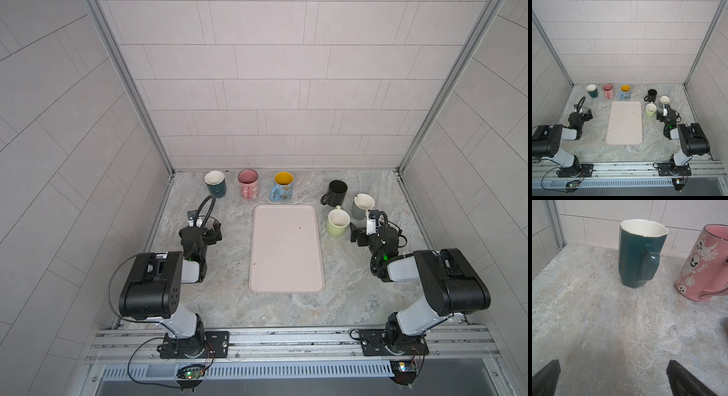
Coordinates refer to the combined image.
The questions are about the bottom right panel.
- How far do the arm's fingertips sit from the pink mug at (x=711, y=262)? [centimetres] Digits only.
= 22.2
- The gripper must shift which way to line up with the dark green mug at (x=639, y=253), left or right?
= right
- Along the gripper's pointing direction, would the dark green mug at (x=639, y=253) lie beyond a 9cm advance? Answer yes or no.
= Yes
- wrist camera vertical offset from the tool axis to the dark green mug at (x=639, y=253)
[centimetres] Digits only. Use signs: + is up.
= 6.7
